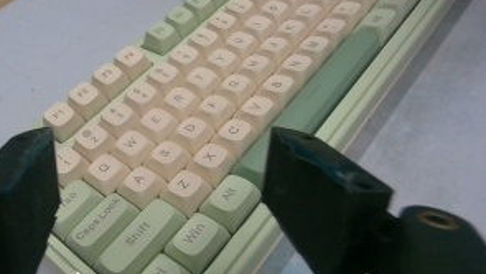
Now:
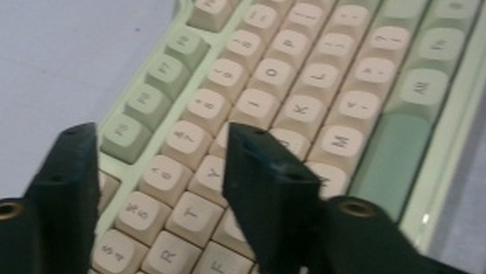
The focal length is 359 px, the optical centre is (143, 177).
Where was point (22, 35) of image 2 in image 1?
[91, 0]
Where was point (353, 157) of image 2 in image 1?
[320, 53]
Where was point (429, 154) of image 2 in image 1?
[375, 58]
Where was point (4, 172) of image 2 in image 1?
[62, 78]
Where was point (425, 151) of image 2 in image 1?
[374, 58]
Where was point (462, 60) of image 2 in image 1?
[412, 10]
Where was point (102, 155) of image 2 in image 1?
[143, 50]
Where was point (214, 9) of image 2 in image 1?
out of view
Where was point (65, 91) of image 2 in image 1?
[118, 33]
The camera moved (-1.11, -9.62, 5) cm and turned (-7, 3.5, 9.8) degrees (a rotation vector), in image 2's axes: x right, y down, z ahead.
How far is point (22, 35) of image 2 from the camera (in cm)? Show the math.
In image 1: (91, 0)
Lens distortion: small
Without the rotation = (91, 0) rotated by (7, -3.5, -9.8) degrees = (28, -46)
Shift in y = -46 - 35 = -81 px
Pixels from centre = -46 - 177 = -223 px
Depth = (focal length * move down - pixels from centre * move ahead) / shift = (359 * (-9.62) - (-223) * 5) / (-81) = (-3453.58 - (-1115)) / (-81) = -2338.58 / (-81) = 28.9 cm
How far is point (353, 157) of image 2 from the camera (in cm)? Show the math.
In image 1: (320, 53)
Lens distortion: small
Without the rotation = (320, 53) rotated by (7, -3.5, -9.8) degrees = (275, -22)
Shift in y = -22 - 157 = -179 px
Pixels from centre = -22 - 177 = -199 px
Depth = (focal length * move down - pixels from centre * move ahead) / shift = (359 * (-9.62) - (-199) * 5) / (-179) = (-3453.58 - (-995)) / (-179) = -2458.58 / (-179) = 13.7 cm
